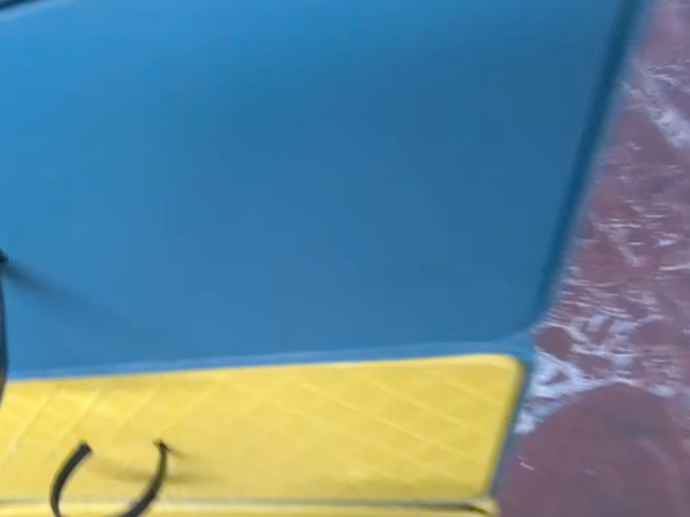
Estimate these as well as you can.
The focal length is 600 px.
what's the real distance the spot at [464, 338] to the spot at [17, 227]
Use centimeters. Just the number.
7.8
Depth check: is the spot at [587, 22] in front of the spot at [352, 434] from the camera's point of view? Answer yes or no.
Yes
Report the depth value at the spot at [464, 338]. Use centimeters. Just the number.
11.4
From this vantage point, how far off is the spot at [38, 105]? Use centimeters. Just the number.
7.2
